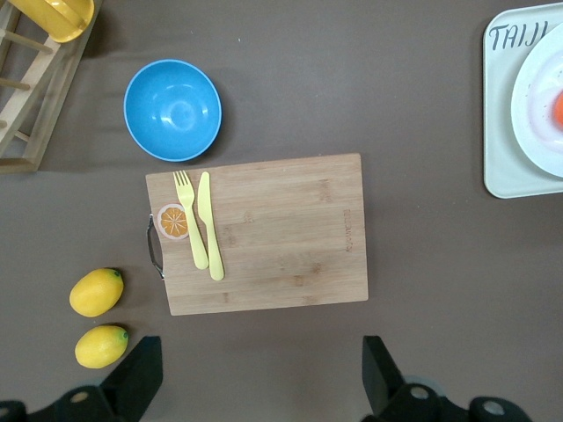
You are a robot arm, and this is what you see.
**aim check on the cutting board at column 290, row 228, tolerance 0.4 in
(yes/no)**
No.

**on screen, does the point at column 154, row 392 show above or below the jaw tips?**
The point at column 154, row 392 appears below the jaw tips in the picture.

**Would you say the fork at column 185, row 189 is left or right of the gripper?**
Easy: left.

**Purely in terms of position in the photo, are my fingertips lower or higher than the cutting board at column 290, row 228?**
In the photo, the fingertips appear lower than the cutting board at column 290, row 228.

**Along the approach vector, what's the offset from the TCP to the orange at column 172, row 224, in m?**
Close to 0.373 m.

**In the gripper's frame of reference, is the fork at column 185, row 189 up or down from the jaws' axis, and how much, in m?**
You'd move 0.069 m up.

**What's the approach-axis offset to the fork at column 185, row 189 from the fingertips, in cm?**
Estimated 36.5 cm.

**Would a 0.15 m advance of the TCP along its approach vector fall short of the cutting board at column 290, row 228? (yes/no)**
Yes.

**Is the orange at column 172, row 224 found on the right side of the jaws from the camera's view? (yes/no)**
No.

